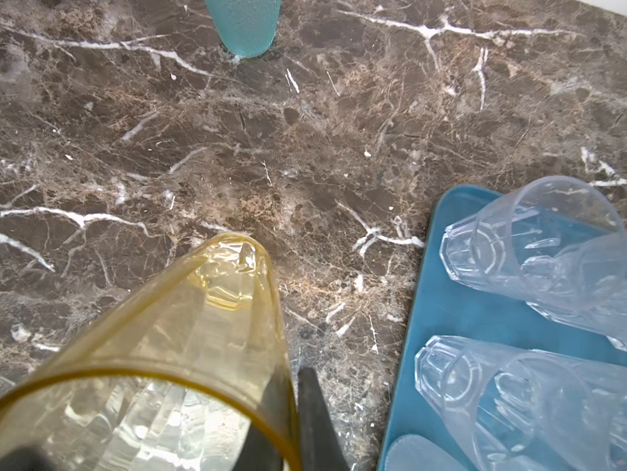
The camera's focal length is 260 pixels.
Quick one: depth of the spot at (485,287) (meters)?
Around 0.247m.
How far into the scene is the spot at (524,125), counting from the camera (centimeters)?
Around 31.0cm.
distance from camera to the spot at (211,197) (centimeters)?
Around 24.5cm.
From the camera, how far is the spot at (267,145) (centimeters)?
Around 25.9cm.
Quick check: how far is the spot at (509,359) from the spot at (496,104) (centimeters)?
Around 25.5cm.
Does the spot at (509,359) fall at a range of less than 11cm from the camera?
No.
